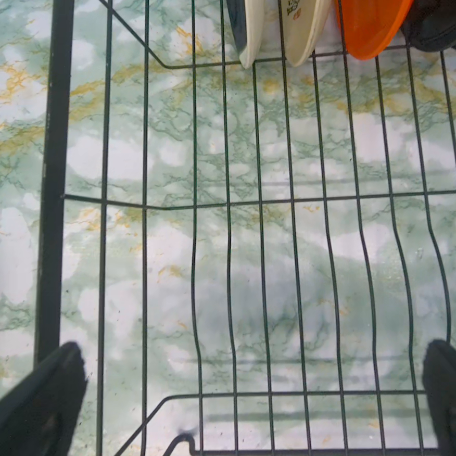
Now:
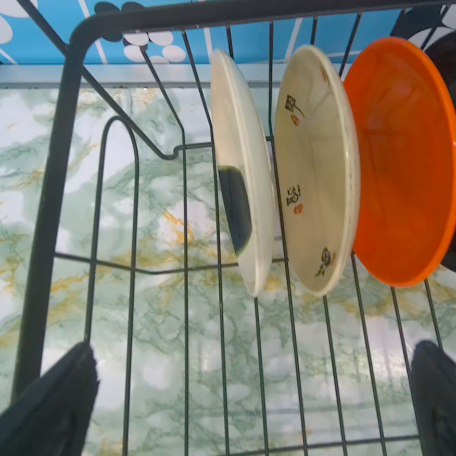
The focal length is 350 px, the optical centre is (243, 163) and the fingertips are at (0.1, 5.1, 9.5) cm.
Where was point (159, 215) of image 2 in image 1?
[170, 30]
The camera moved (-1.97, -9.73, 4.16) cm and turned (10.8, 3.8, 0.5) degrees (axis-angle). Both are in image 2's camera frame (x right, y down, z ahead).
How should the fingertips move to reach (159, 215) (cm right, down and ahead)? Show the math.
In image 1: (170, 30)
Lens distortion: small, but non-square pixels can throw off triangulation
Depth by eye ≈ 31.0 cm
Right of the camera ≈ -7.5 cm
Down from the camera ≈ 4.3 cm
Offset = (right, down, depth) − fingertips = (-7.5, 4.3, 31.0) − (0.1, 5.1, 9.5) = (-7.6, -0.8, 21.5) cm
If I closed now, would that point be between the fingertips? no
